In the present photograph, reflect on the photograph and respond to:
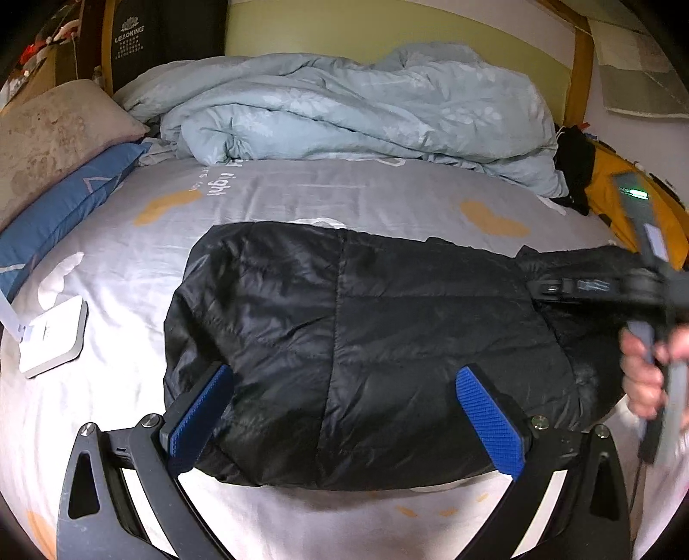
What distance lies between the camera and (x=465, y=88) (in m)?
0.479

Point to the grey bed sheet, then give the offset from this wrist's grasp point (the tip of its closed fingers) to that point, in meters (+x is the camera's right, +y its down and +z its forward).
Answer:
(302, 194), offset (-0.069, -0.193, 0.297)

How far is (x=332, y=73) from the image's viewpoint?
20.51 inches

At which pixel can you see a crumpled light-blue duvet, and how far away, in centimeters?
(345, 112), 46.8 centimeters

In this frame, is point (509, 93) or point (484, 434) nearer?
point (484, 434)

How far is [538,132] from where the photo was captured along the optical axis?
0.467m

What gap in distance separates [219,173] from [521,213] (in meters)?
0.629

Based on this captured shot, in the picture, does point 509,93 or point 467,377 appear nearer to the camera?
point 467,377

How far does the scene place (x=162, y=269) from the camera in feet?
0.873

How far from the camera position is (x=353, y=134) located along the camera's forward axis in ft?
1.645

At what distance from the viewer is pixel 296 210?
0.388m

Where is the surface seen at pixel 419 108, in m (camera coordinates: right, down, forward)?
(0.185, -0.436, 0.519)

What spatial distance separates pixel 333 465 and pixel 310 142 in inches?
21.89

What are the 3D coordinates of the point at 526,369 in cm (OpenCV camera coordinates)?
(12.2, 5.5, 14.0)

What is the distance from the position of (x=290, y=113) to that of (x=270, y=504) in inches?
24.27

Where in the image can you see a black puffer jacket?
(366, 336)

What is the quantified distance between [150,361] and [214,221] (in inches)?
9.21

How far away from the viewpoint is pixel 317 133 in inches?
19.14

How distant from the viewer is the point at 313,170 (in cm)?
49.4

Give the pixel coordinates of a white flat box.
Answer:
(52, 336)

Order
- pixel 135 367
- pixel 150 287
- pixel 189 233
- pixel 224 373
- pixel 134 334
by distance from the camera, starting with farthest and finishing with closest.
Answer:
pixel 189 233, pixel 150 287, pixel 134 334, pixel 135 367, pixel 224 373
